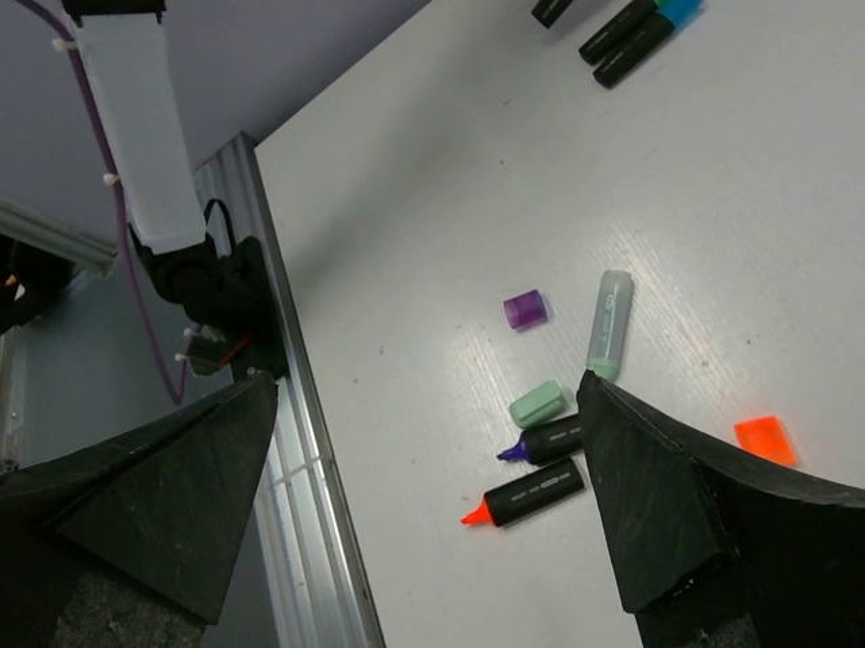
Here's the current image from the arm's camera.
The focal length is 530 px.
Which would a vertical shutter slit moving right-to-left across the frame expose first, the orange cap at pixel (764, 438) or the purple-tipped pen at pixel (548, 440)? the orange cap
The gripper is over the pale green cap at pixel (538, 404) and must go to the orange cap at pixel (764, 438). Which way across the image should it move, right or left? right
